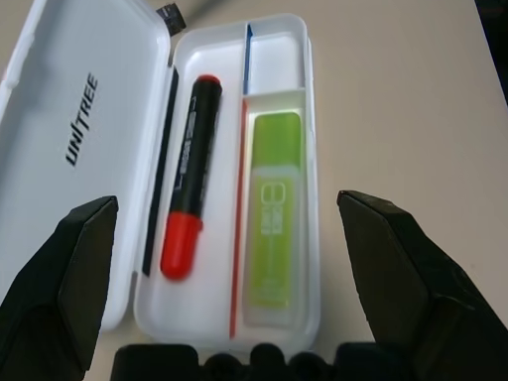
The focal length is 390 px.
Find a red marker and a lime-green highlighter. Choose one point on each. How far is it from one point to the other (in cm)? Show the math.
Red marker: at (183, 221), depth ≈ 19.8 cm
Lime-green highlighter: at (273, 233), depth ≈ 18.7 cm
Offset across the image ≈ 4.4 cm
Depth offset = 19.8 - 18.7 = 1.1 cm
Total distance = sqrt(offset across the image^2 + depth offset^2) = sqrt(4.4^2 + 1.1^2) = 4.5 cm
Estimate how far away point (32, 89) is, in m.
0.167
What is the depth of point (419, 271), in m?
0.079
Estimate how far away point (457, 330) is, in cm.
7.2
